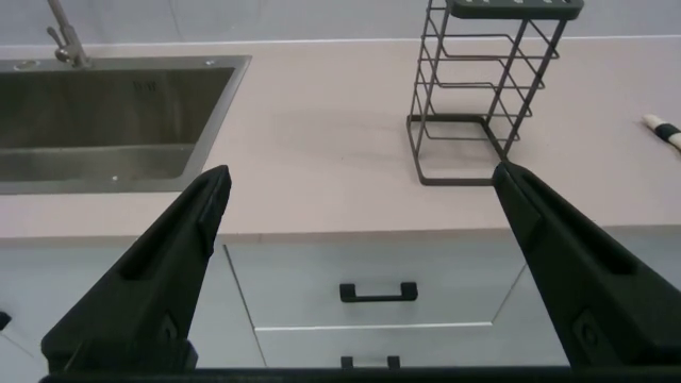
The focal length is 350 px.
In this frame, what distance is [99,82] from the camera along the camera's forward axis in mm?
671

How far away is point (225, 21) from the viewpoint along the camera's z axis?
748 millimetres

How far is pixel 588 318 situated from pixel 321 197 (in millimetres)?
329

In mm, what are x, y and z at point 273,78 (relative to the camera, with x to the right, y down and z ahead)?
(-119, -217, 632)

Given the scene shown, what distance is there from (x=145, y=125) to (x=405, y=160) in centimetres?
56.8

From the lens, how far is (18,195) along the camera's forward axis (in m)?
0.40

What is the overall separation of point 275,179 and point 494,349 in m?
0.48

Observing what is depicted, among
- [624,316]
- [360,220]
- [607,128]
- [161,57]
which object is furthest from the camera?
[161,57]

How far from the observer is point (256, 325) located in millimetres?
521

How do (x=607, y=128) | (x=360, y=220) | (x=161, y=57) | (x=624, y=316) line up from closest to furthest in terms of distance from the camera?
(x=624, y=316), (x=360, y=220), (x=607, y=128), (x=161, y=57)

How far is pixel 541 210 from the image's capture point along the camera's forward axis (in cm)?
10.0

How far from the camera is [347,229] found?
361mm

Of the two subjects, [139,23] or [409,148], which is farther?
[139,23]

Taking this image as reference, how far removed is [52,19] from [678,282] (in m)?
1.20

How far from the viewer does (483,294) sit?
47.0cm

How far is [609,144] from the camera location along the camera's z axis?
48.1 centimetres

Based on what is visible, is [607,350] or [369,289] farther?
[369,289]

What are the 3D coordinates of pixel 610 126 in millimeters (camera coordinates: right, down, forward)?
(408, -107, 518)

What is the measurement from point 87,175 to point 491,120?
74.9cm

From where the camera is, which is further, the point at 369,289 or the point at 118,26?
the point at 118,26

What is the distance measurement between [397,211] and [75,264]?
0.39 m

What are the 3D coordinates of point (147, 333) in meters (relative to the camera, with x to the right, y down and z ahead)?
(-0.039, 0.028, 0.070)

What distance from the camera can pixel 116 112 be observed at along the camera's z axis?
704 millimetres
